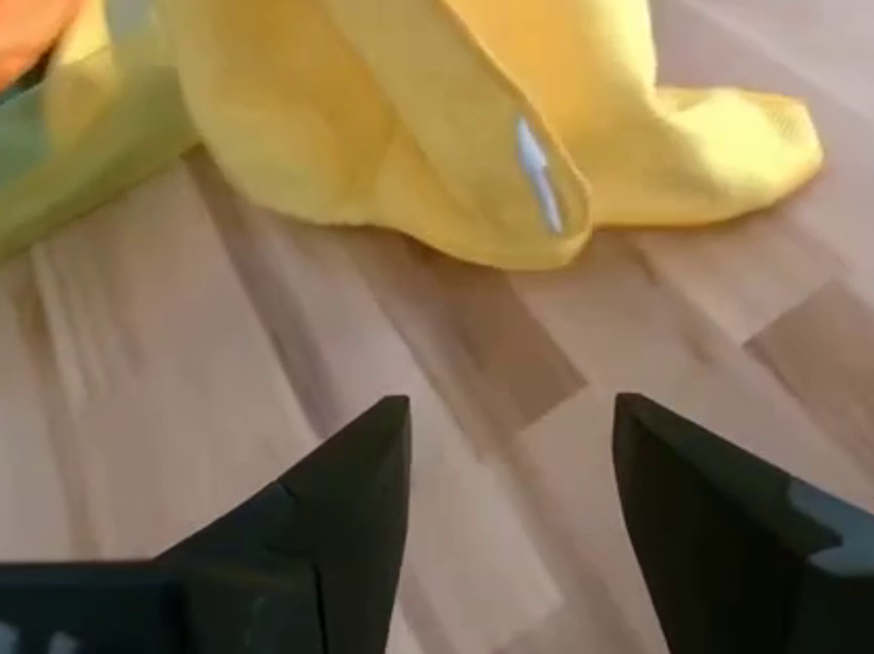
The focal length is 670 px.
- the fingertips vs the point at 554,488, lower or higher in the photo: higher
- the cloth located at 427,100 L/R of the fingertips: left
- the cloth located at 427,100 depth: 20.0 centimeters
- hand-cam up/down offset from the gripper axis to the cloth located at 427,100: 4.4 centimeters up
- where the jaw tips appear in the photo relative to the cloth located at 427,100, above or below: below
